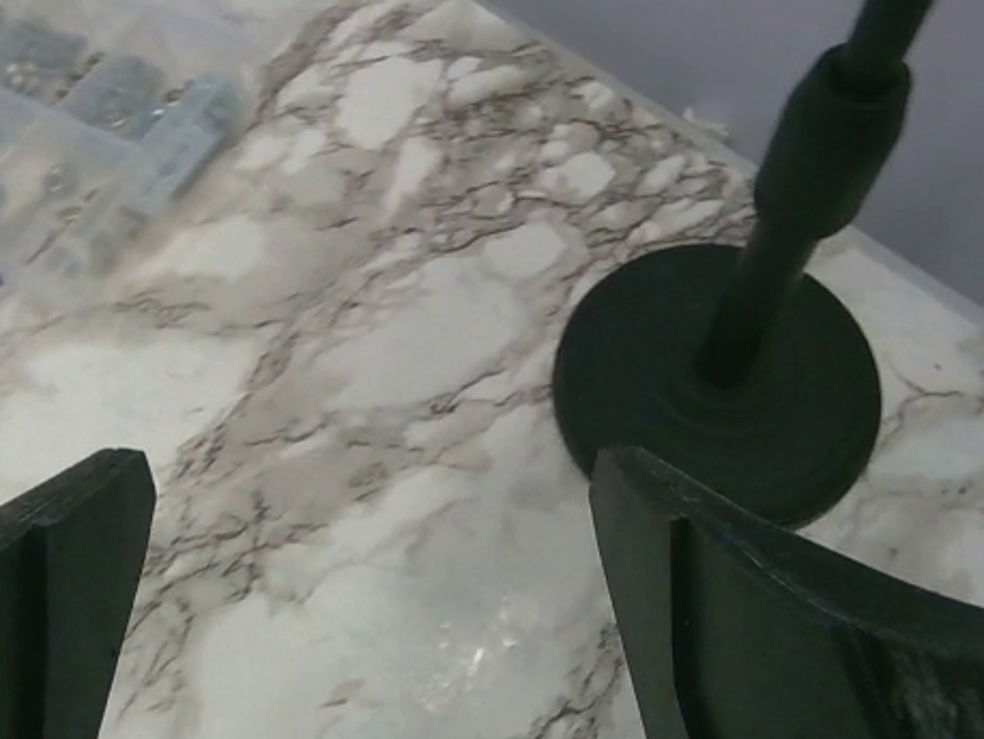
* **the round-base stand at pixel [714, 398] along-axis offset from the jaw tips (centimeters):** 9.1
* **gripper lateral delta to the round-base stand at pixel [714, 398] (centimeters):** 11.1 to the right
